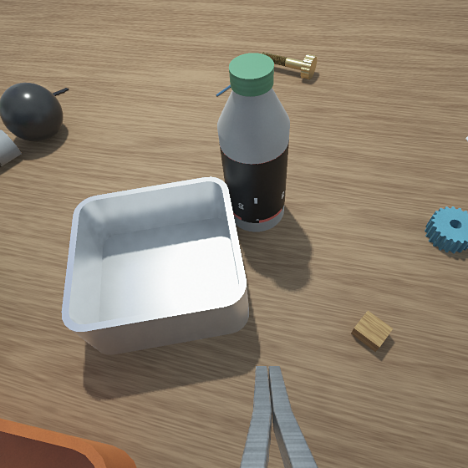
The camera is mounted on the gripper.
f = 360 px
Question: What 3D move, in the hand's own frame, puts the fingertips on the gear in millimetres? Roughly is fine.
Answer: right 171, up 19, forward 172

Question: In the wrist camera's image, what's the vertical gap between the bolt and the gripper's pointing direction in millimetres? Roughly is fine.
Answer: up 181

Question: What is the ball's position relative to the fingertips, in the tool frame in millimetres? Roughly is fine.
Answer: left 246, up 119, forward 282

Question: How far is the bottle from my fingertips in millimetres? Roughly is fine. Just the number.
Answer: 162

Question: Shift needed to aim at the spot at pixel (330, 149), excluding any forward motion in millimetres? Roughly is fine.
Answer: right 88, up 80

